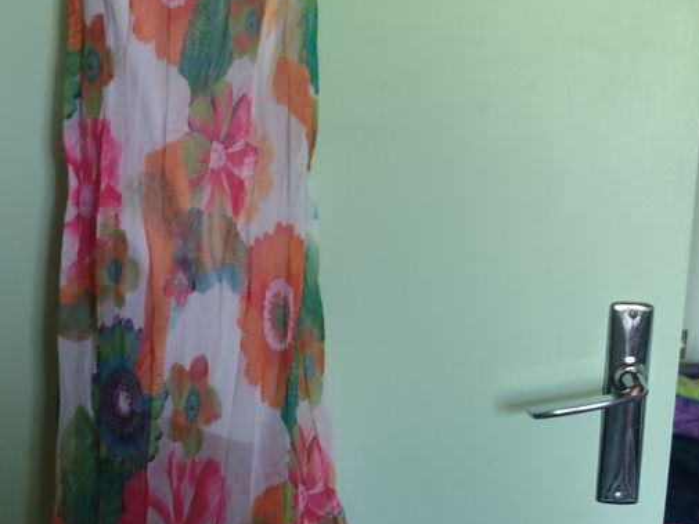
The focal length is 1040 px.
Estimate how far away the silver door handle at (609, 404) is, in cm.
91.3
